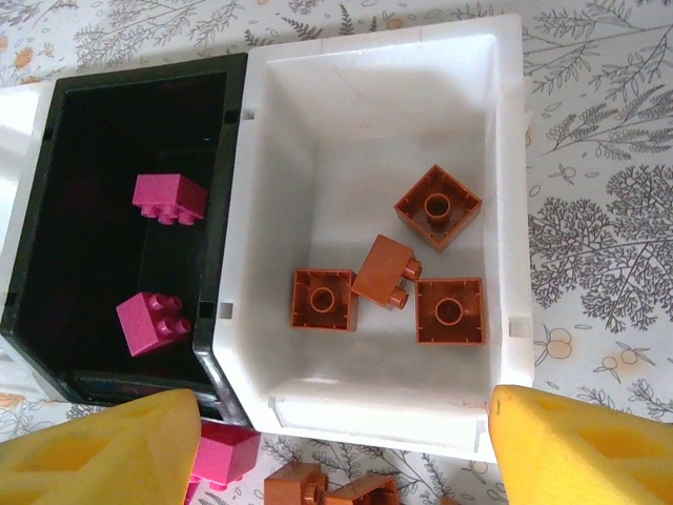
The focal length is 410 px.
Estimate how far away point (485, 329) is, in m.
0.193
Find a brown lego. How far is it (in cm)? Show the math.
Pixel: (437, 207)
Endpoints: (415, 231), (460, 184)
Span in the image = √((460 - 415)² + (231 - 184)²) = 65 px
True span ≈ 3.3 cm
Distance = focal length · true span / span in the image = 410 · 3.3 / 65 = 20.8 cm
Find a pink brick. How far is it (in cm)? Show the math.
Pixel: (153, 323)
Endpoints: (123, 329), (180, 309)
Span in the image = √((180 - 123)² + (329 - 309)²) = 60 px
True span ≈ 3.4 cm
Distance = focal length · true span / span in the image = 410 · 3.4 / 60 = 23.2 cm
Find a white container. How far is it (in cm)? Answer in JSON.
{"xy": [349, 116], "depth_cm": 23.0}
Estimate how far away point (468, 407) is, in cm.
17.4
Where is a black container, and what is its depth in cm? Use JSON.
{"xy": [89, 251], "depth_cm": 23.8}
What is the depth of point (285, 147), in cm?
20.9
